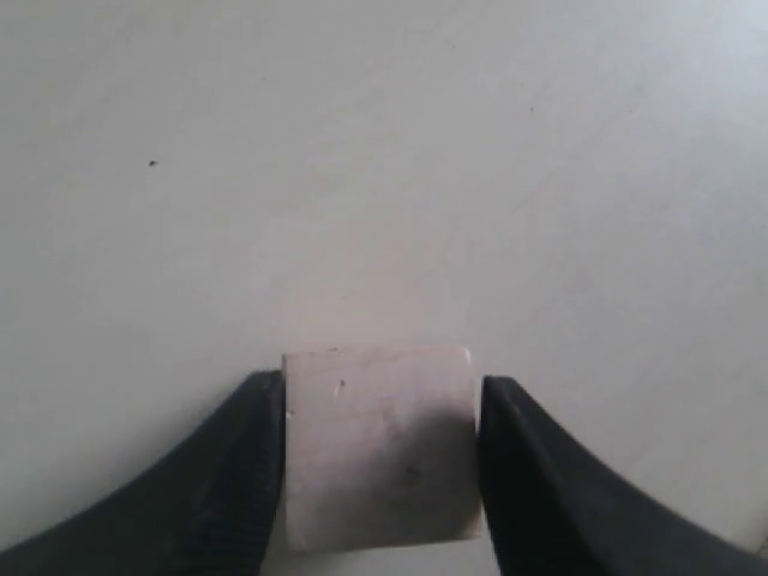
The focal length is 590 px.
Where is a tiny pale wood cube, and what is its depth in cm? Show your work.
Pixel: (409, 395)
Edges: (379, 348), (383, 545)
Size in pixels = sqrt((383 - 379)^2 + (545 - 348)^2) = 197 px
True size: about 3.5 cm
Depth = focal length * true size / size in pixels = 590 * 3.5 / 197 = 10.5 cm
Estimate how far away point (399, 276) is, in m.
0.175
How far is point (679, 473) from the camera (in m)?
0.184
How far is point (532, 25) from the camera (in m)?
0.198
